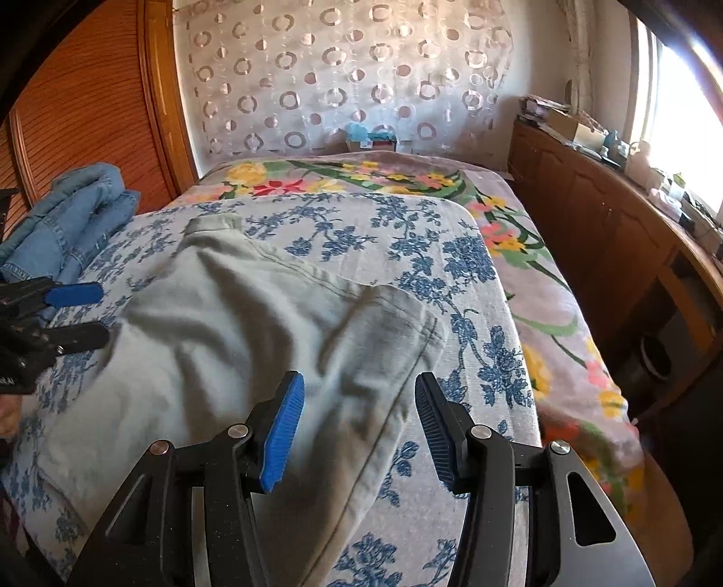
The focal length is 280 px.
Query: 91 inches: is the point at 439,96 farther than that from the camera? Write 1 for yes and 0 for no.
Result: 0
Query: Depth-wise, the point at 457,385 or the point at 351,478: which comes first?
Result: The point at 351,478 is nearer the lens.
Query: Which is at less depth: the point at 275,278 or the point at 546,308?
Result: The closer one is the point at 275,278.
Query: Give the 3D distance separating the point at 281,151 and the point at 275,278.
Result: It's about 78.1 inches.
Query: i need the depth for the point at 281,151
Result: Its depth is about 69.0 inches.
